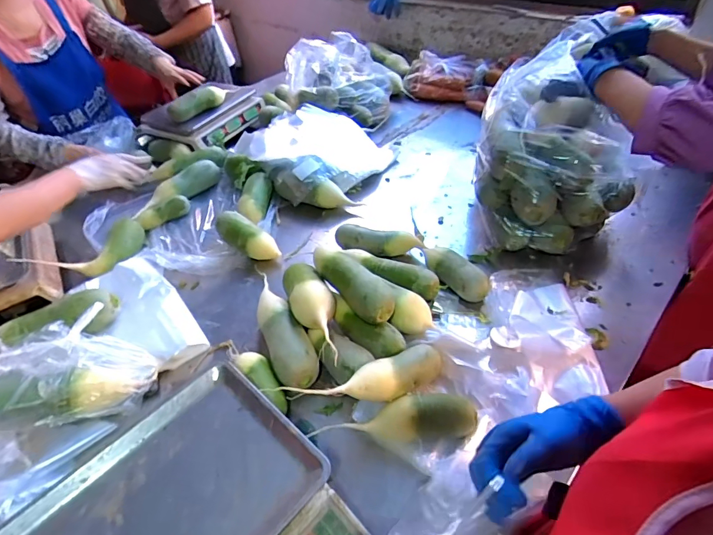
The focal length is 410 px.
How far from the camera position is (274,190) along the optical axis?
1.071m

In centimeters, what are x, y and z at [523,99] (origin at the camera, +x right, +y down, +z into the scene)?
(33.1, -33.2, 81.9)

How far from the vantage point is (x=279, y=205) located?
3.464ft

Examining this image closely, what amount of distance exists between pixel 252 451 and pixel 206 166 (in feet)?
2.858

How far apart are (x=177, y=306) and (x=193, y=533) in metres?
0.457

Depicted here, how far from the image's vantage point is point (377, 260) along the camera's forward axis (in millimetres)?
809

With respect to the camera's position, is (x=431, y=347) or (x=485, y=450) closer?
(x=485, y=450)

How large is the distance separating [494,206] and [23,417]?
86.6cm

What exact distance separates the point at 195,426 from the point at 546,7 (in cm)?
149.2

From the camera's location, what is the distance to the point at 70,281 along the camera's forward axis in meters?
0.899

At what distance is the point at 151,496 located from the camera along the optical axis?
0.490m

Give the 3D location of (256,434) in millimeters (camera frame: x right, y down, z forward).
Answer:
(-129, 215, 532)

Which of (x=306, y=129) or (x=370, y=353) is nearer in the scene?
(x=370, y=353)

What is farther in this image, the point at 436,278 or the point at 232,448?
the point at 436,278

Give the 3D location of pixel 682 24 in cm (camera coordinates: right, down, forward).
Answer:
(81.7, -60.9, 103.7)

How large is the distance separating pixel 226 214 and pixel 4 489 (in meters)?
0.586

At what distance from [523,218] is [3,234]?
96.4cm

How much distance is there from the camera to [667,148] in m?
0.580

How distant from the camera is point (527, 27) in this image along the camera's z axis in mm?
1334

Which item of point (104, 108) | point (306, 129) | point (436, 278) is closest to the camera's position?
point (436, 278)

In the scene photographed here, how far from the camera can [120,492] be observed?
499mm

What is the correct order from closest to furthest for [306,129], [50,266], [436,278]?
[436,278] → [50,266] → [306,129]

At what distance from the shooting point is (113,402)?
0.650 metres
